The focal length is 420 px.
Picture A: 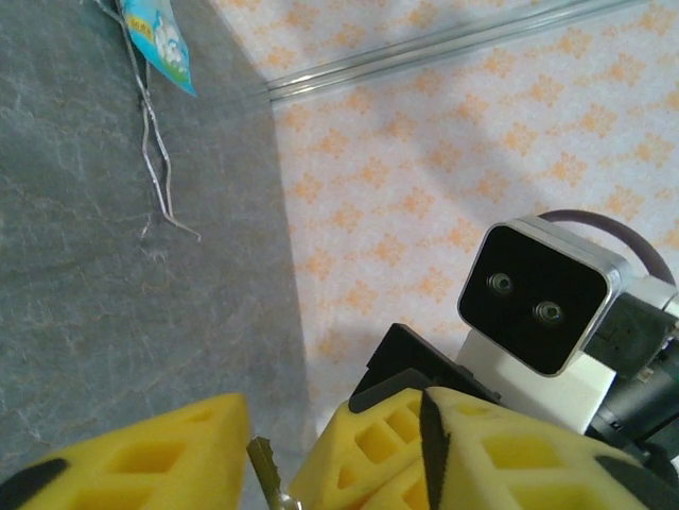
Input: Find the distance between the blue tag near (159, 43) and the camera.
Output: 34.8 cm
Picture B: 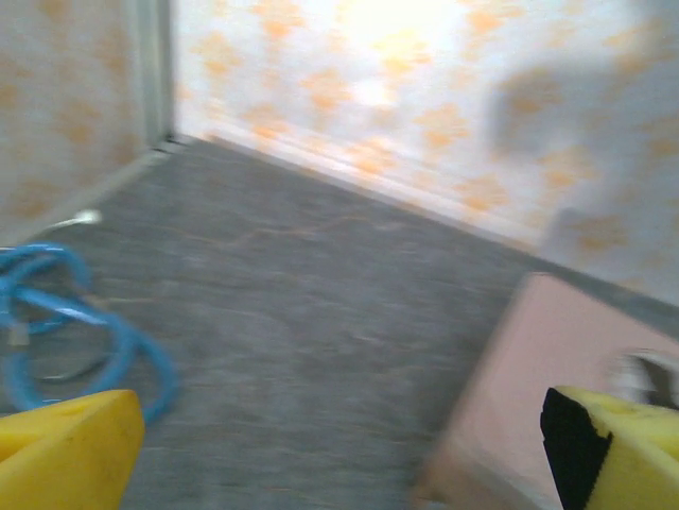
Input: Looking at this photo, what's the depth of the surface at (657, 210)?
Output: 45.5 cm
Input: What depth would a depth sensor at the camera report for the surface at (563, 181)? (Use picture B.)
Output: 46.8 cm
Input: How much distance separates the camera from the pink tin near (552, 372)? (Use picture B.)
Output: 24.1 cm
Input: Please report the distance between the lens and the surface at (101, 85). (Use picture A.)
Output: 29.9 cm
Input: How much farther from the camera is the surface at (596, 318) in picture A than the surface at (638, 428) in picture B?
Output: 5.3 cm
